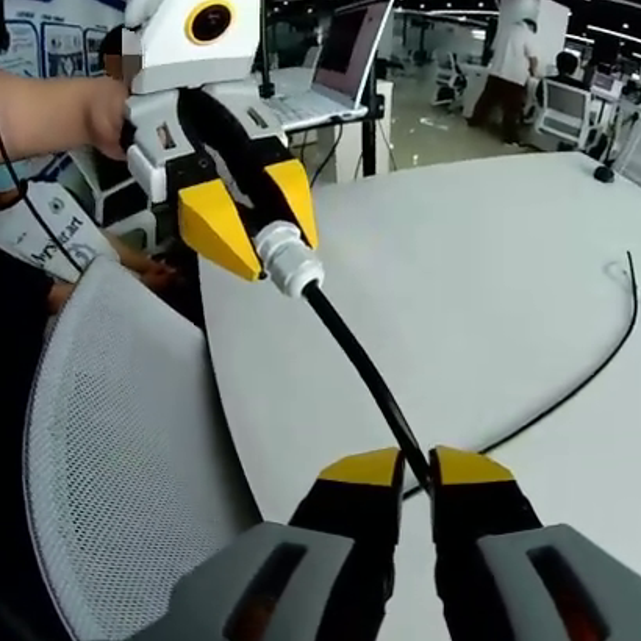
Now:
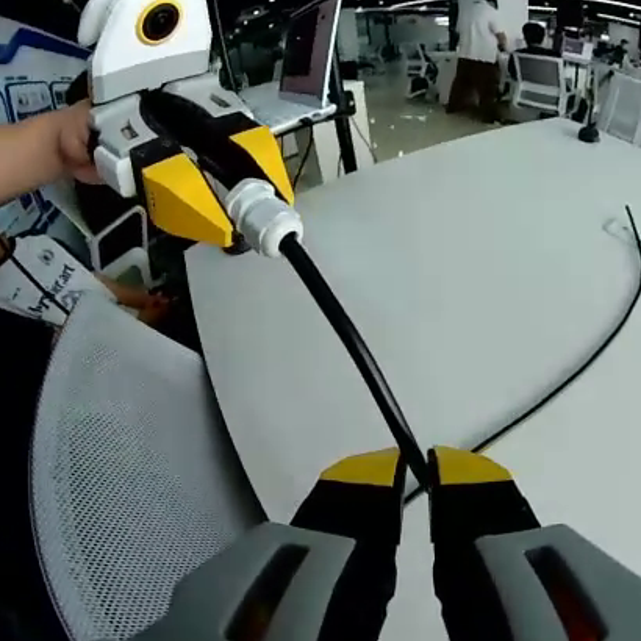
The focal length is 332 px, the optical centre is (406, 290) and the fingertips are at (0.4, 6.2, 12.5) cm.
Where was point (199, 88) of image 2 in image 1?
[238, 96]
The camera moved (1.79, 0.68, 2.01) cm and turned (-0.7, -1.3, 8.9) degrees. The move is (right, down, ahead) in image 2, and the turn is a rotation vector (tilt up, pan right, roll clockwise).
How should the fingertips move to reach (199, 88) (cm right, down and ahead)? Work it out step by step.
In image 1: (238, 96)
Lens distortion: too large to triangulate
Depth by eye ≈ 13.7 cm
Right of the camera ≈ -11.9 cm
Down from the camera ≈ -11.6 cm
Offset = (right, down, depth) - fingertips = (-11.9, -11.6, 13.7) - (0.4, 6.2, 12.5) = (-12.3, -17.8, 1.2) cm
Would closing now pinch that exact spot? no
